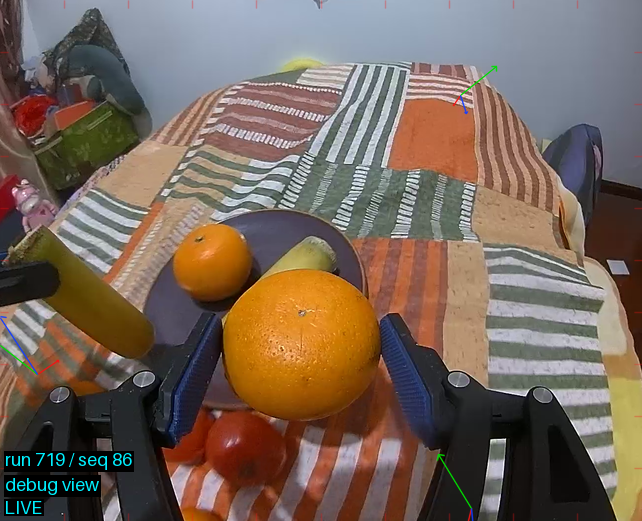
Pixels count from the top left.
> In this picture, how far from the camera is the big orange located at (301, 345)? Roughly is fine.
0.10 metres.
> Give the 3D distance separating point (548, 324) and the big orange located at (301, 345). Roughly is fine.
My estimate is 0.21 metres.
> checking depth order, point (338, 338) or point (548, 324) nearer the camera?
Pretty sure it's point (338, 338).
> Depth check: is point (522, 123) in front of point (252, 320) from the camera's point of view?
no
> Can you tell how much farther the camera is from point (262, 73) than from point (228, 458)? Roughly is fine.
0.98 metres.
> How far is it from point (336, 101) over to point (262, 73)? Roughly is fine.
The distance is about 0.90 metres.
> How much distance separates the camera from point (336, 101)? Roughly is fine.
Its depth is about 0.44 metres.
